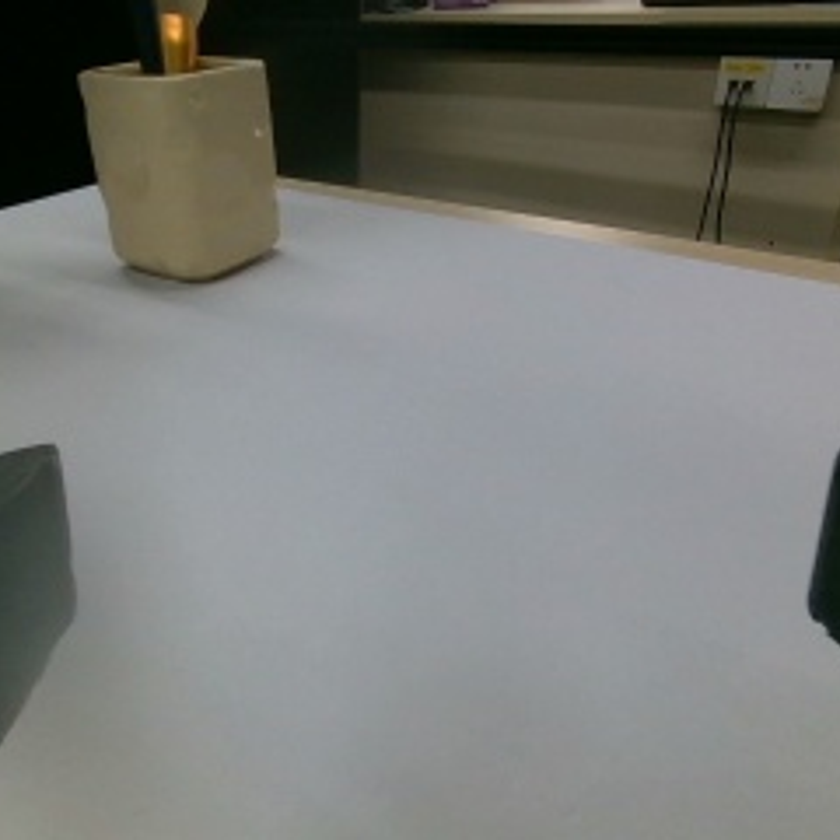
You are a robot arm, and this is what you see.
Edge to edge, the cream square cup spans 9.6 cm.
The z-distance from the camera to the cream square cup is 38.3 cm.
